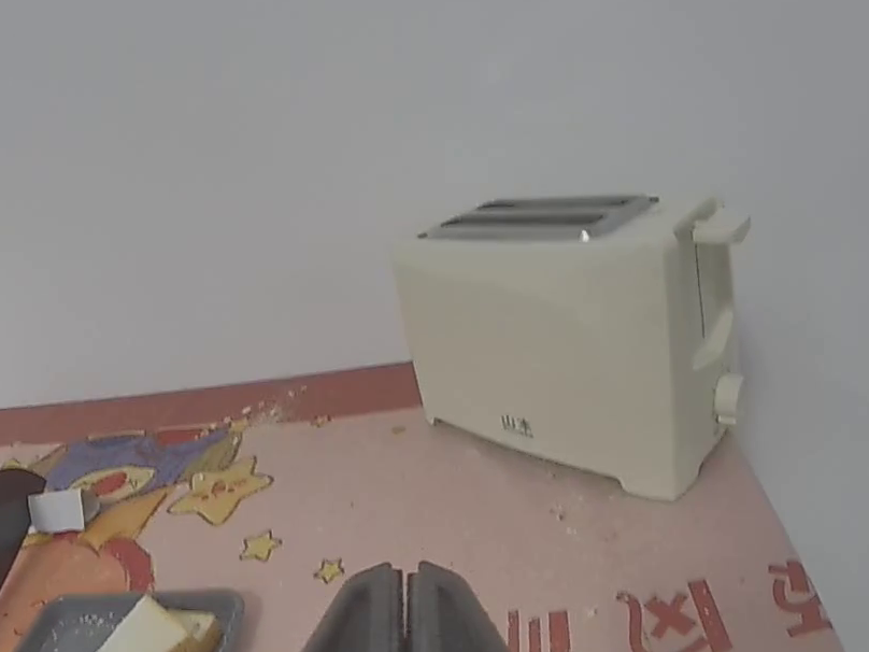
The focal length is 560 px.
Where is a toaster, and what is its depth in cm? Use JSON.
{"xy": [565, 323], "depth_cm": 31.9}
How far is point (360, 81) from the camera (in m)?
0.502
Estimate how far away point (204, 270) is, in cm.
59.6
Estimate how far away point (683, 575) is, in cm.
25.7
